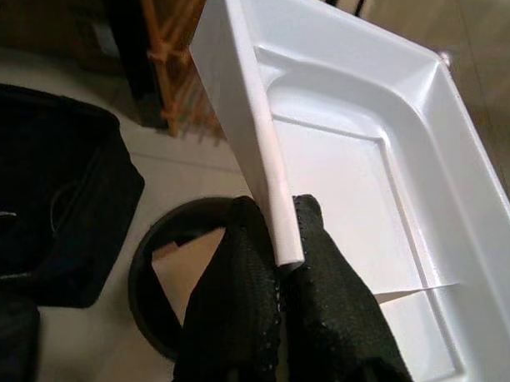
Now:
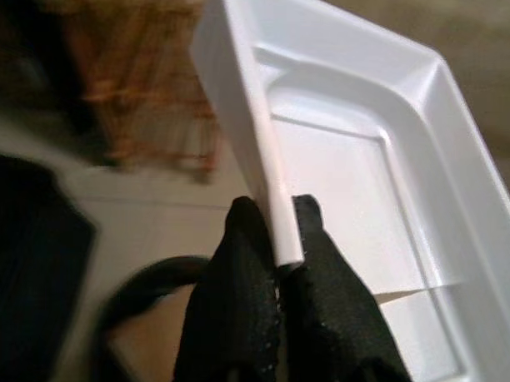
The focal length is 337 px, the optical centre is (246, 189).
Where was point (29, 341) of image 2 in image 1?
[82, 258]
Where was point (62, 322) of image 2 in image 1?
[108, 253]
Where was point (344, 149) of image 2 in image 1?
moved
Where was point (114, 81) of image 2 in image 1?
[174, 45]
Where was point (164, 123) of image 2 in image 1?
hidden
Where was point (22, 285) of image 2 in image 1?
[82, 206]
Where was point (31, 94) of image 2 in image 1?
[98, 58]
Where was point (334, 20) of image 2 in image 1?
moved
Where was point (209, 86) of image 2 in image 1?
on the gripper
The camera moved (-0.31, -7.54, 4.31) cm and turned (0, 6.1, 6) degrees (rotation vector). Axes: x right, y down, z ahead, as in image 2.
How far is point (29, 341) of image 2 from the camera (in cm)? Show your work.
Same point in image 1: (82, 258)
Lens distortion: small
Without the rotation = (82, 258) rotated by (0, -6.1, -6) degrees = (44, 282)
Shift in y = 282 − 341 = -59 px
Pixels from centre = 282 − 189 = 93 px
Depth = (focal length × move down − pixels from centre × move ahead) / shift = (337 × (-7.54) − 93 × 4.31) / (-59) = (-2540.98 − 400.83) / (-59) = -2941.81 / (-59) = 49.9 cm
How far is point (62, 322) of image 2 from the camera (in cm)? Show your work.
Same point in image 1: (108, 253)
Lens distortion: small
Without the rotation = (108, 253) rotated by (0, -6.1, -6) degrees = (72, 273)
Shift in y = 273 − 322 = -49 px
Pixels from centre = 273 − 189 = 84 px
Depth = (focal length × move down − pixels from centre × move ahead) / shift = (337 × (-7.54) − 84 × 4.31) / (-49) = (-2540.98 − 362.04) / (-49) = -2903.02 / (-49) = 59.2 cm
